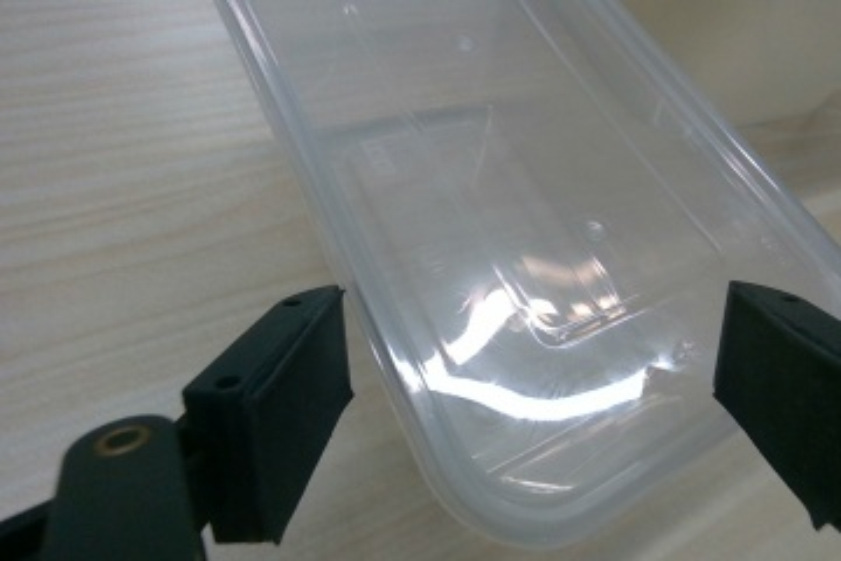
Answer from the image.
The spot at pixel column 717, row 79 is 3.3 cm above the table.
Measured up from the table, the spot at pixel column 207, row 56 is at 0.0 cm.
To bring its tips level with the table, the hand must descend 5.4 cm.
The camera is 14.9 cm above the table.
